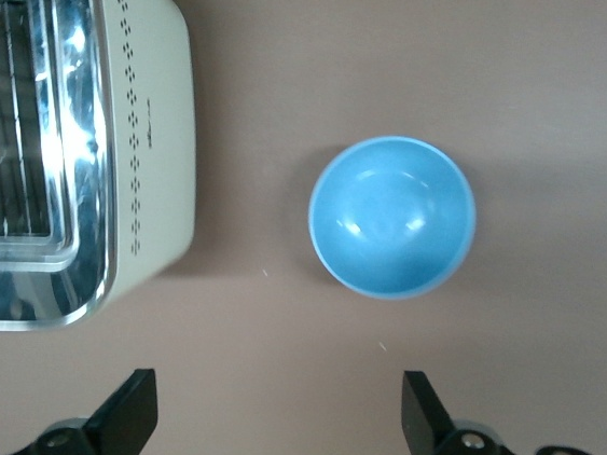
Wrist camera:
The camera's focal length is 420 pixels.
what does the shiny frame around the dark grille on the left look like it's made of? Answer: shiny metal, or something chrome-like
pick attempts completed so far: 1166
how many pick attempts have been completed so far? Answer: 1166 attempts
What's the z-distance of the blue bowl at (x=391, y=217) from the camera? I need it in millimeters. Answer: 385 mm
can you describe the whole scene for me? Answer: a glossy blue bowl sits on a plain beige-grey surface, seen from above. to the left is part of a cream-coloured appliance with a shiny front and a dark grille. two black gripper fingers poke in from the bottom edge.
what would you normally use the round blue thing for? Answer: holding food
